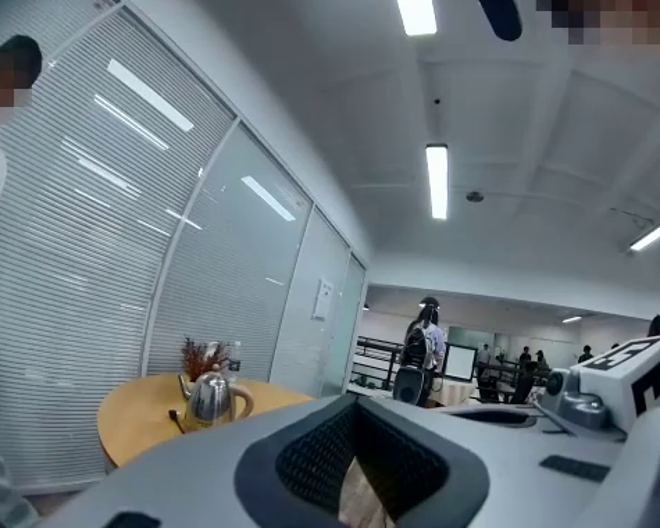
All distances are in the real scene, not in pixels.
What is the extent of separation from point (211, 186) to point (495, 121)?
9.471ft

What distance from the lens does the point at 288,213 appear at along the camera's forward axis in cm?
186.4

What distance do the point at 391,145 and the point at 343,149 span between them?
63.7 cm

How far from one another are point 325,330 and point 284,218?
1488 mm

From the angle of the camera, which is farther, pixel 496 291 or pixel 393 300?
pixel 393 300

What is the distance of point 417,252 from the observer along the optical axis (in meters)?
3.72

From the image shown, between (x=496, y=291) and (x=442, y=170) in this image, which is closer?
(x=442, y=170)

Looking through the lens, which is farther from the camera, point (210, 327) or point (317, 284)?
point (317, 284)

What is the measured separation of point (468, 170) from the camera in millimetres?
2555

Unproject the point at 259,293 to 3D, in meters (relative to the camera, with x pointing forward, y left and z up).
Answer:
(1.614, 0.559, -0.225)

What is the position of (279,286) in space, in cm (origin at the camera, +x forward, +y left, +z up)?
(181.9, 43.9, -19.5)

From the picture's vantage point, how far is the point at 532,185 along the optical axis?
2.24 metres

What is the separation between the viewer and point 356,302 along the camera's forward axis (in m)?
3.47

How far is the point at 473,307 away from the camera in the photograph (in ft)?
14.20

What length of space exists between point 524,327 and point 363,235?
4.49 m

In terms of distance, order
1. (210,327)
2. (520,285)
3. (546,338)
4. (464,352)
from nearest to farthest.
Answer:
(210,327) → (464,352) → (520,285) → (546,338)

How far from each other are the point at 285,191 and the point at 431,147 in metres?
1.33

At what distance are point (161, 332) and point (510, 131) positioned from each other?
368.8 cm

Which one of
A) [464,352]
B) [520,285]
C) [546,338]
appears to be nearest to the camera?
[464,352]

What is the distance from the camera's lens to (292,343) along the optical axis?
6.503 feet

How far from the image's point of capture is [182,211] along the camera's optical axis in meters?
1.07

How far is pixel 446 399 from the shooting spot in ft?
5.90

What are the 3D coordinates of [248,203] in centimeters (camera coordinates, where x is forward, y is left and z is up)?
(147.9, 58.7, 43.9)
